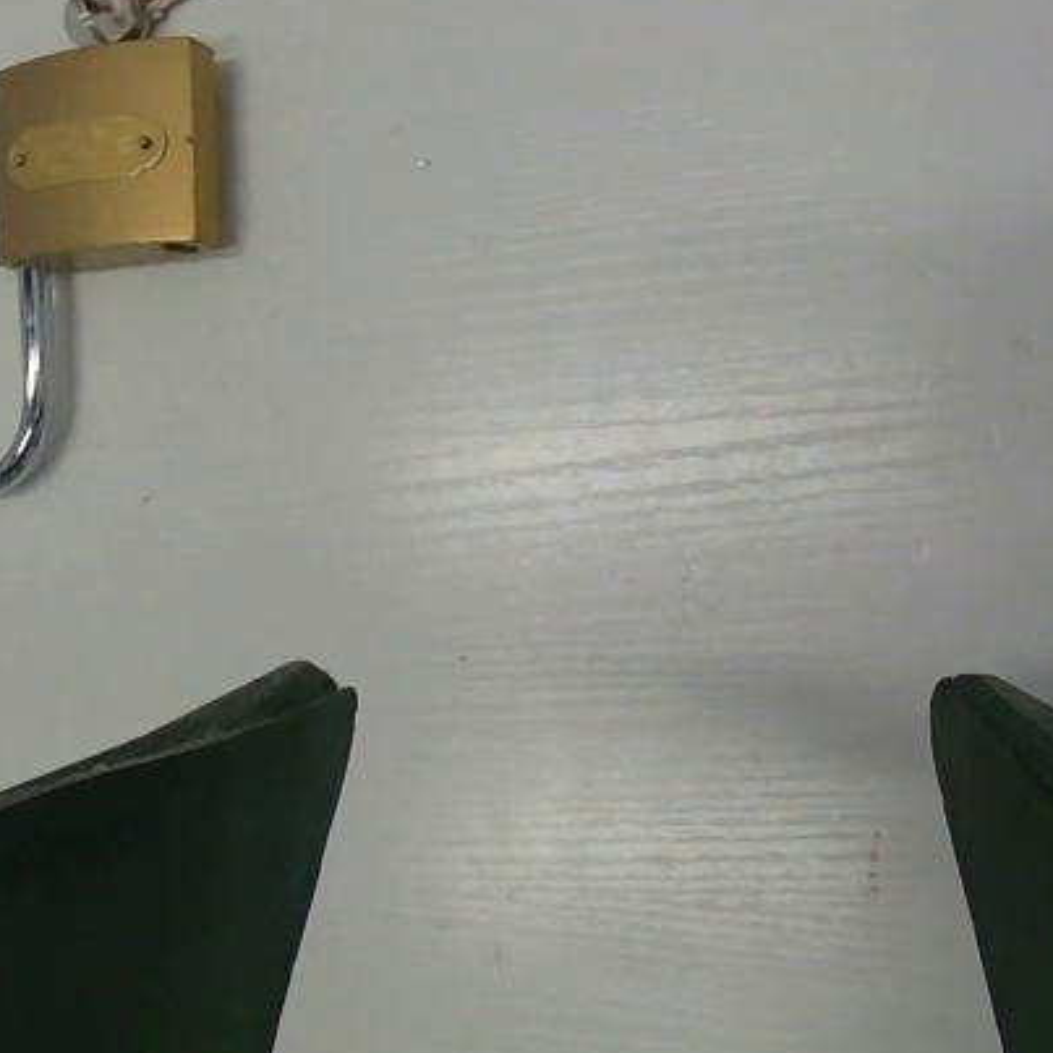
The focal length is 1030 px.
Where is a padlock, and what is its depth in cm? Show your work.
Location: (105, 131)
Edge pixels: (100, 45), (111, 262)
Apparent size = √((111 - 100)² + (262 - 45)²) = 217 px
True size ≈ 5.3 cm
Depth = focal length · true size / apparent size = 1030 · 5.3 / 217 = 25.2 cm
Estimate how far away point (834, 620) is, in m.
0.223
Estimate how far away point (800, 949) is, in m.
0.227
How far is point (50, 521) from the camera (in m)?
0.282
